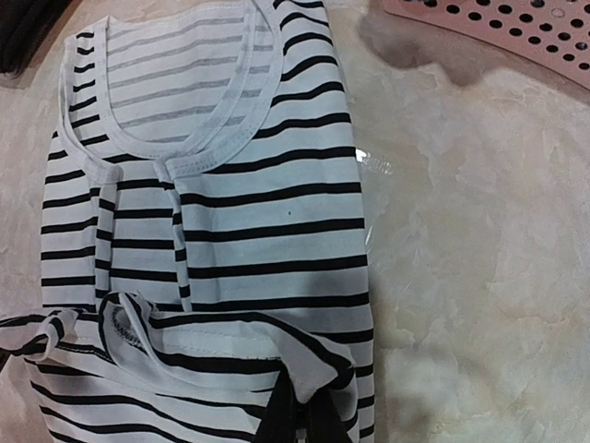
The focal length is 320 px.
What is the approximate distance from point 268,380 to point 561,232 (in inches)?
7.28

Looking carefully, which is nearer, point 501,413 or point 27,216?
point 501,413

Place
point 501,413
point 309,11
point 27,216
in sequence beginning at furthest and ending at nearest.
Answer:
point 27,216
point 309,11
point 501,413

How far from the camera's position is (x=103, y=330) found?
0.434ft

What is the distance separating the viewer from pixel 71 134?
0.182 metres

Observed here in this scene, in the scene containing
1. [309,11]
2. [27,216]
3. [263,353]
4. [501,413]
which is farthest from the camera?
[27,216]

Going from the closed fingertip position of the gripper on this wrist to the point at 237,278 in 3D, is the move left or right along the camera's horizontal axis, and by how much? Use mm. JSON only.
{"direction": "left", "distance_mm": 31}

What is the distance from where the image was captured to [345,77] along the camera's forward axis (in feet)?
0.570

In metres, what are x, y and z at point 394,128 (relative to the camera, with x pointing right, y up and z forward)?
(0.055, 0.051, 0.166)

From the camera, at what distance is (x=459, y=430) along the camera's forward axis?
0.448 ft

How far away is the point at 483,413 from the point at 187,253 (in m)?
0.189

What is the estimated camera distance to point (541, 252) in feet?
0.478

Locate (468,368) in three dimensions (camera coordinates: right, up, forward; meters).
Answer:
(0.095, -0.082, 0.142)

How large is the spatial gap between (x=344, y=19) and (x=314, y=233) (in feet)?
0.477

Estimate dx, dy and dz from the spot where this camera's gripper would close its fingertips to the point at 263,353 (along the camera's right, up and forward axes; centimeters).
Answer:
(-1.3, 0.5, 1.3)

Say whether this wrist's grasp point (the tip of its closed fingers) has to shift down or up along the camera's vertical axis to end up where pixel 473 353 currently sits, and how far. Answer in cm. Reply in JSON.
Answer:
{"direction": "down", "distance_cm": 2.0}

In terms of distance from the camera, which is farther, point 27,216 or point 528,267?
point 27,216

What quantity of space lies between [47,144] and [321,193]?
228 millimetres

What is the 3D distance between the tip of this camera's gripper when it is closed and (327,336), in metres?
0.052

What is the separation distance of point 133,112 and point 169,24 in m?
0.079

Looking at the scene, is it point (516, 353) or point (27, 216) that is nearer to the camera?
point (516, 353)

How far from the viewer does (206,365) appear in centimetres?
11.4

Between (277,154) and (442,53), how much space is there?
128 millimetres

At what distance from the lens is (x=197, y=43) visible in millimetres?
190

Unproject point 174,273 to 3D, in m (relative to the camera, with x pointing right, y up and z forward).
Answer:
(-0.069, -0.030, 0.167)

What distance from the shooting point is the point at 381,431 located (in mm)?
143

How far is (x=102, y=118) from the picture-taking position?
0.190 m
